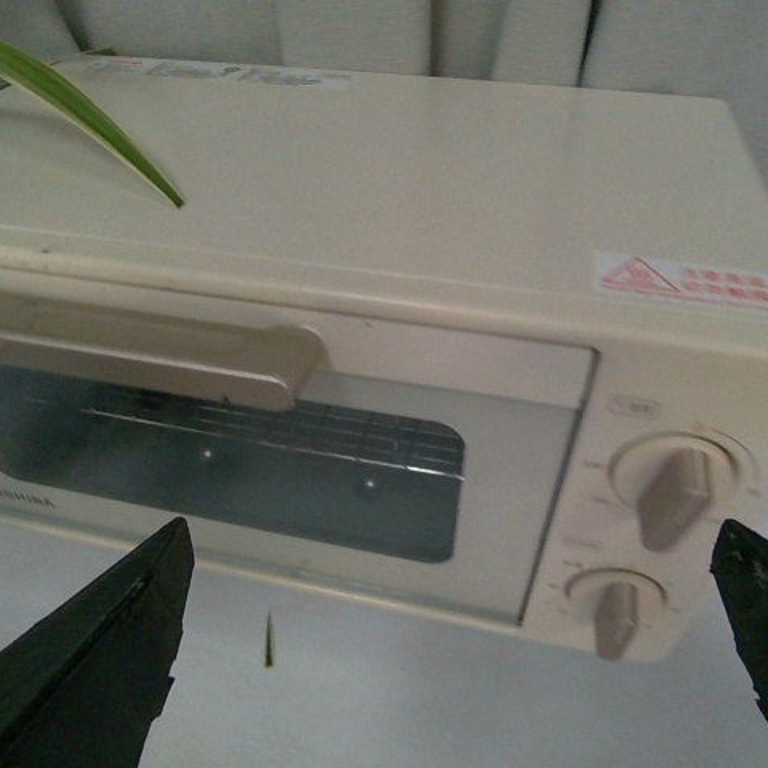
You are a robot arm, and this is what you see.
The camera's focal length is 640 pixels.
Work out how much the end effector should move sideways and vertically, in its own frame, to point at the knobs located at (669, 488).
right by 76 millimetres; down by 50 millimetres
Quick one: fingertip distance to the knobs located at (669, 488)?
118 millimetres
